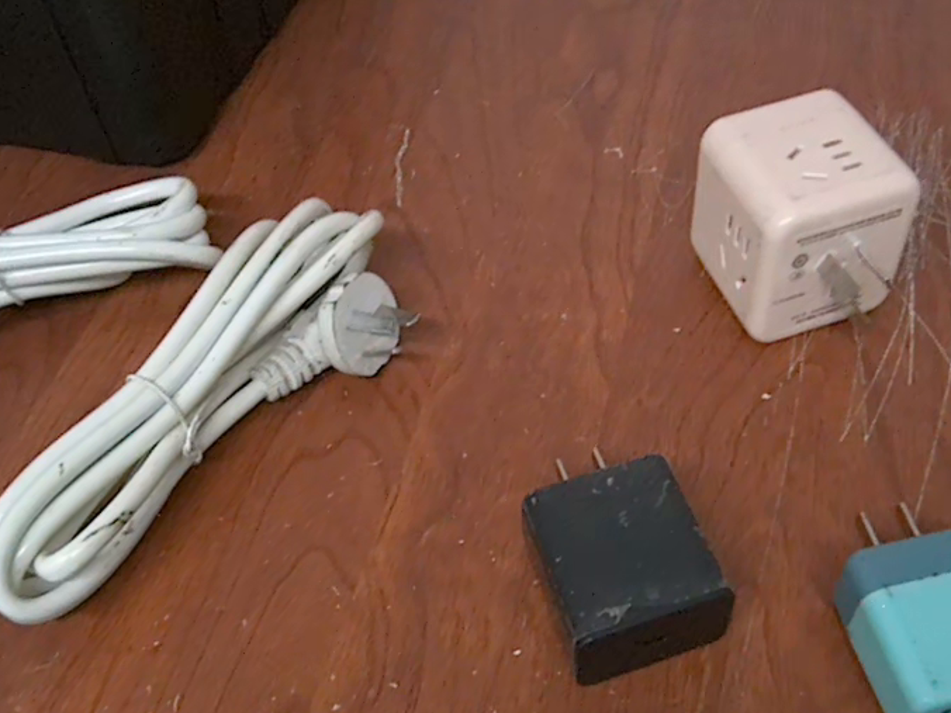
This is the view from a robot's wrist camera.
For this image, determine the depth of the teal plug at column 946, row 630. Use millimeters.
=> 256 millimetres.
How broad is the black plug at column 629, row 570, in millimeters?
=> 47 millimetres.
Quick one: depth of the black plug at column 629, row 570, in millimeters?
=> 265 millimetres.
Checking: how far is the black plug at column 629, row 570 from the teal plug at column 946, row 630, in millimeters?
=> 87 millimetres.
